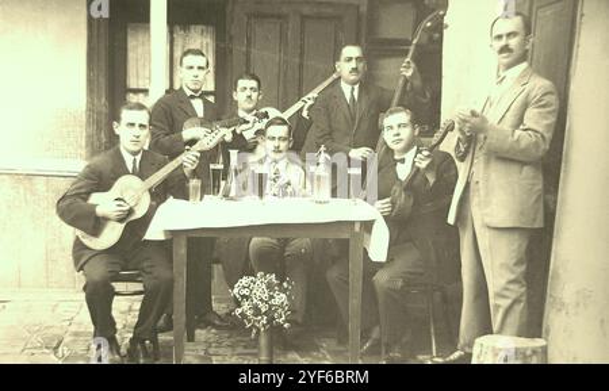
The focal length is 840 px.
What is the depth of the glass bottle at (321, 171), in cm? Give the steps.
Edge pixels: (322, 145), (321, 203)
Real size ≈ 35.6 cm
Size in pixels = √((322 - 321)² + (203 - 145)²) = 58 px
Distance from the camera = focal length · real size / size in pixels = 840 · 35.6 / 58 = 515.6 cm
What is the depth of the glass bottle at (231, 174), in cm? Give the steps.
Edge pixels: (236, 150), (227, 198)
Real size ≈ 30.2 cm
Size in pixels = √((236 - 227)² + (198 - 150)²) = 49 px
Distance from the camera = focal length · real size / size in pixels = 840 · 30.2 / 49 = 517.7 cm
